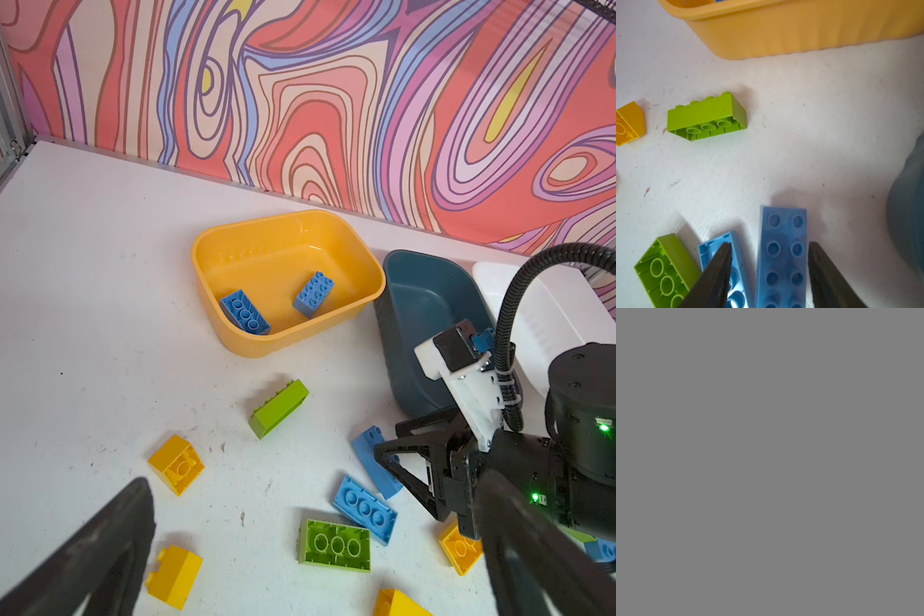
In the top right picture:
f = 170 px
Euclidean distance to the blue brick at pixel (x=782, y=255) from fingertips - 2.4 centimetres
